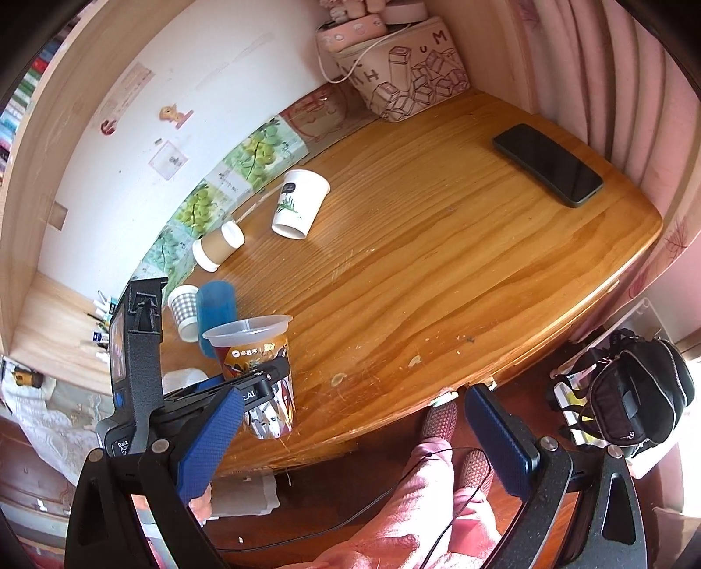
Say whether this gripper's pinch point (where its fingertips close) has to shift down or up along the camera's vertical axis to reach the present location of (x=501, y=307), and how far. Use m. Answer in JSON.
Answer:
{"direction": "up", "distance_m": 0.038}

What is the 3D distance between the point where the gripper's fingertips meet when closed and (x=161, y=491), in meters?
0.100

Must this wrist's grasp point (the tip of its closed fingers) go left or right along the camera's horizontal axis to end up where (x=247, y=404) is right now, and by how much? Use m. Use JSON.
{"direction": "left", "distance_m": 0.071}

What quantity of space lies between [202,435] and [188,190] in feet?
2.009

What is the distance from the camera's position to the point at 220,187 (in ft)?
1.694

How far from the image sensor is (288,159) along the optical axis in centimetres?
51.1

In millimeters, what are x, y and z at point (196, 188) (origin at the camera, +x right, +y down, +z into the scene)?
(-359, -274, 491)

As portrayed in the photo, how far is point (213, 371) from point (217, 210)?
39.7 centimetres

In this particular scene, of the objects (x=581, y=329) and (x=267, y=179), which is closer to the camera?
(x=267, y=179)

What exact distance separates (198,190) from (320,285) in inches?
16.91

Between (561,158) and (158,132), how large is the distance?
2.239 feet

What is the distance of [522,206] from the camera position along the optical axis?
0.240 m

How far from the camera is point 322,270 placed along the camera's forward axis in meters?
0.341

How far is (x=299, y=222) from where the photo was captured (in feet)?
1.131

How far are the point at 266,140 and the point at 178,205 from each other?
0.839ft

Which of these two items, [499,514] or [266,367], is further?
[499,514]

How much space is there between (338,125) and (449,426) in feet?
2.977

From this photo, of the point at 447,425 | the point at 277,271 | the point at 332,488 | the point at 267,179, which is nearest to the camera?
the point at 277,271

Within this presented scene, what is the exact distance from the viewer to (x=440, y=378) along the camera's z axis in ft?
0.742

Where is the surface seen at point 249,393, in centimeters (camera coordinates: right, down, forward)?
(-6.9, 5.5, 16.1)

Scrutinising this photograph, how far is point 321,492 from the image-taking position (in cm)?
93.9

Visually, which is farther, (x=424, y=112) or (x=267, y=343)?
(x=424, y=112)

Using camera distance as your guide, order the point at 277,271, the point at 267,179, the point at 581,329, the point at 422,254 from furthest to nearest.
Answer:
1. the point at 581,329
2. the point at 267,179
3. the point at 277,271
4. the point at 422,254

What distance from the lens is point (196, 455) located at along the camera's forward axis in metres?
0.066

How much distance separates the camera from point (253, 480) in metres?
0.899

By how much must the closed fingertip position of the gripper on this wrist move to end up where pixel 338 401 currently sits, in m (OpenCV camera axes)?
(-0.017, 0.057, 0.136)

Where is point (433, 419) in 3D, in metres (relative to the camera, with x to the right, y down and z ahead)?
(0.258, 0.366, 0.816)
